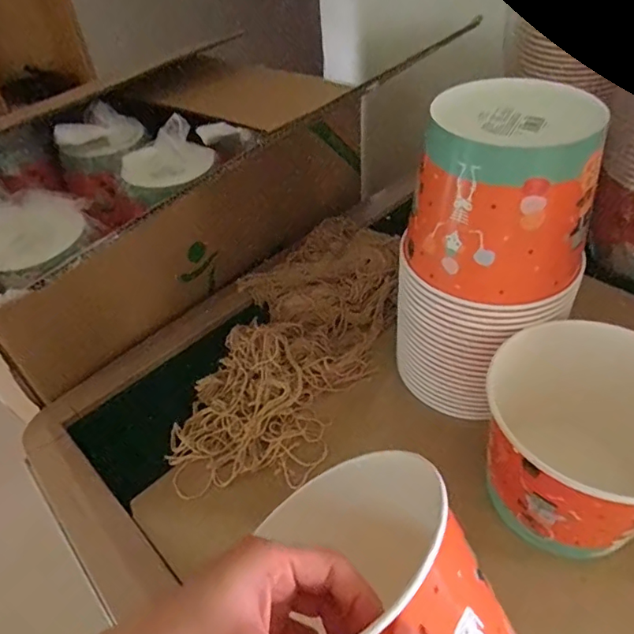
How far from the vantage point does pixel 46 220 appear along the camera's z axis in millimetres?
596

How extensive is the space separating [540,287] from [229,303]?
406 millimetres

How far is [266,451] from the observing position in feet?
1.67

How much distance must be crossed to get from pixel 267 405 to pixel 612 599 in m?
0.34

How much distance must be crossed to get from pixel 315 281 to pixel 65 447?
0.35 metres

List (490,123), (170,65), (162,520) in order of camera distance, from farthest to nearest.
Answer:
1. (170,65)
2. (162,520)
3. (490,123)

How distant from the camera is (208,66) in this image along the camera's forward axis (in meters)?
0.90

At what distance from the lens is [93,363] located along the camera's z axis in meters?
0.64

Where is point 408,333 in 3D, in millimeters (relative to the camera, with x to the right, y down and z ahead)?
(93, 16, 522)

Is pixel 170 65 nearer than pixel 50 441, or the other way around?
pixel 50 441

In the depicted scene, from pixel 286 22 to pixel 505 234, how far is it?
762 mm

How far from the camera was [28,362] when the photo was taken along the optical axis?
0.58m

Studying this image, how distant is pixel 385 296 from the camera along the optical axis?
64.5 centimetres

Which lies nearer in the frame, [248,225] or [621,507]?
[621,507]

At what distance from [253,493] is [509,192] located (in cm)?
35.2

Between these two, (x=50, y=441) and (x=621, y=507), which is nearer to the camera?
(x=621, y=507)

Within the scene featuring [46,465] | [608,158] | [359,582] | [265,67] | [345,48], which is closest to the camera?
[359,582]

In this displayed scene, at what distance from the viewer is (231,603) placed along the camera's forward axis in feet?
0.74

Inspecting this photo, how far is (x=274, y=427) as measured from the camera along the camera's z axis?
1.732 ft

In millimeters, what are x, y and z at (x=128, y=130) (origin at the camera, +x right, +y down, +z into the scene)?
(-289, -286, 786)

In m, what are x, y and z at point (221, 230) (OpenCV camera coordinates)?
(-0.133, -0.121, 0.716)

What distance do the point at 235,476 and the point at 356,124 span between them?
63.6 cm

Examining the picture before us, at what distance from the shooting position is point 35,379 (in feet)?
1.93
